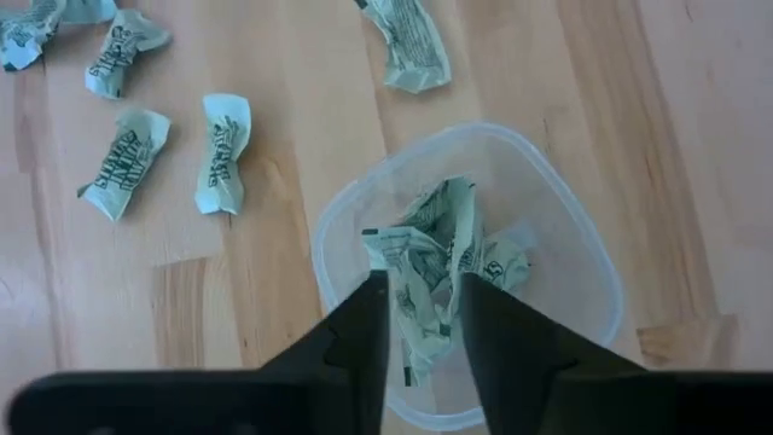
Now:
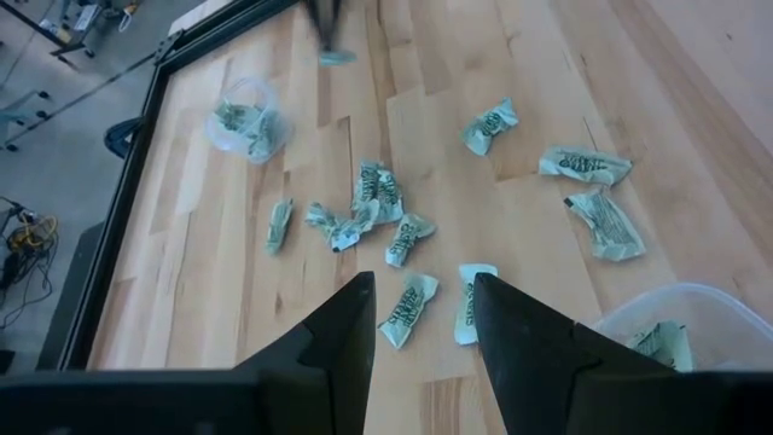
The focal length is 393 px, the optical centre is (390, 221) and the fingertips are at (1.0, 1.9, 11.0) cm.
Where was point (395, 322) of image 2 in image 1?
[106, 185]
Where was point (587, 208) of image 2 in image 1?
[385, 11]
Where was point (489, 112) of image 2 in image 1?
out of view
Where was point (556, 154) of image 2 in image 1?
out of view
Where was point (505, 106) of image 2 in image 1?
out of view
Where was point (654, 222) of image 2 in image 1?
[468, 37]
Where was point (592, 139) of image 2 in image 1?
out of view
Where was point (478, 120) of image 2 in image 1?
out of view
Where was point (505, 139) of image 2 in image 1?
out of view
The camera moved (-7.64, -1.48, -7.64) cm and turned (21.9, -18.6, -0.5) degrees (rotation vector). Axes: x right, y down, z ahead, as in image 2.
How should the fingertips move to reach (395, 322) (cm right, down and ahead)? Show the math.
Match in image 1: (106, 185)
Lens distortion: small
With the camera's turn undone = (106, 185) rotated by (-21.9, 18.6, 0.5) degrees = (262, 332)
Parallax in x = 262 − 395 = -133 px
Pixels from centre = 262 − 390 = -128 px
Depth = (focal length × move right − pixels from centre × move ahead) ÷ parallax = (393 × (-7.64) − (-128) × (-7.64)) ÷ (-133) = (-3002.52 − 977.92) ÷ (-133) = -3980.44 ÷ (-133) = 29.9 cm
Right of the camera = (x − centre x) × depth ÷ focal length = (395 − 390) × 29.9 ÷ 393 = 0.4 cm
Down from the camera = (y − centre y) × depth ÷ focal length = (322 − 221) × 29.9 ÷ 393 = 7.7 cm
From the fingertips = (right, down, depth) − fingertips = (0.4, 7.7, 29.9) − (1.0, 1.9, 11.0) = (-0.6, 5.8, 18.9) cm
Between the fingers? no
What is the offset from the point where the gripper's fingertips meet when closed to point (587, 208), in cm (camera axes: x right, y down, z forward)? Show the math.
Match in image 1: (385, 11)
Lens distortion: small
With the camera's turn undone = (385, 11) rotated by (-21.9, 18.6, 0.5) degrees = (512, 174)
Parallax in x = 512 − 587 = -75 px
Pixels from centre = 512 − 390 = 122 px
Depth = (focal length × move right − pixels from centre × move ahead) ÷ parallax = (393 × (-7.64) − 122 × (-7.64)) ÷ (-75) = (-3002.52 − (-932.08)) ÷ (-75) = -2070.44 ÷ (-75) = 27.6 cm
Right of the camera ≈ 14.0 cm
Down from the camera ≈ -0.9 cm
From the fingertips = (right, down, depth) − fingertips = (14.0, -0.9, 27.6) − (1.0, 1.9, 11.0) = (13.0, -2.8, 16.6) cm
Between the fingers? no
